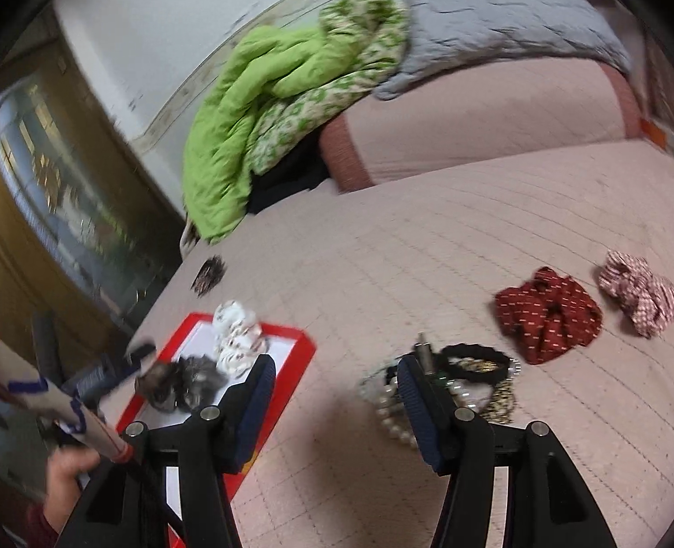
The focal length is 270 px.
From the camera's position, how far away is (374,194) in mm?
498

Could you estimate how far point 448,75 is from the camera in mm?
394

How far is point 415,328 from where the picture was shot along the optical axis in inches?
9.33

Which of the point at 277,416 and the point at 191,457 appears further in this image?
the point at 277,416

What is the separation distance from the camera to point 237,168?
671 millimetres

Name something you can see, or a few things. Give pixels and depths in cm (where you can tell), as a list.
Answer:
- pink quilted bed [428, 251]: 30.7 cm
- dark red scrunchie [547, 315]: 14.9 cm
- small dark hair clip [208, 272]: 50.5 cm
- green blanket [252, 110]: 60.9 cm
- pink checked scrunchie [639, 290]
- black band [472, 356]

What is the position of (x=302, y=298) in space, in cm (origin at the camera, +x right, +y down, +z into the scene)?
(-4.5, 3.1, 35.1)

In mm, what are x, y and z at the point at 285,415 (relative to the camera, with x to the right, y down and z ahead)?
(-49, 131, 226)

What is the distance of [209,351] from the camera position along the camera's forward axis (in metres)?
0.343

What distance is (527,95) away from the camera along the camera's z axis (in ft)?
1.094

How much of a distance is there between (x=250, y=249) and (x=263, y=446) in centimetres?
42.4

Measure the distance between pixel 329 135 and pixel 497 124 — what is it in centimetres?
35.6

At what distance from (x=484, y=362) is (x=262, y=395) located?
0.164 m

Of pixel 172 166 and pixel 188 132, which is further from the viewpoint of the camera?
pixel 172 166

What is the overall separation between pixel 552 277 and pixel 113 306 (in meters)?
1.240

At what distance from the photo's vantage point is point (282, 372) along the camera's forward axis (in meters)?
0.232

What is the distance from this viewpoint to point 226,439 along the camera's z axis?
0.061 m

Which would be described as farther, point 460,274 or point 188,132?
point 188,132
